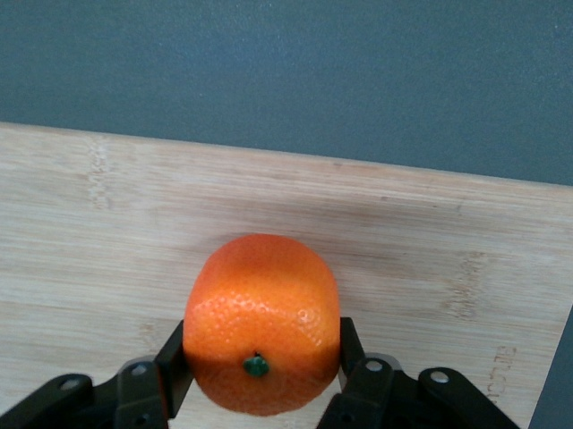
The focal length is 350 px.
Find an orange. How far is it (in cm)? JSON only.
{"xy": [261, 322], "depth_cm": 12.0}
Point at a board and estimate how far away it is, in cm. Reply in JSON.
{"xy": [450, 264], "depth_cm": 17.0}
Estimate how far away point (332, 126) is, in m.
0.17
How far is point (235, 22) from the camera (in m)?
0.16
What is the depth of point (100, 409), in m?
0.10
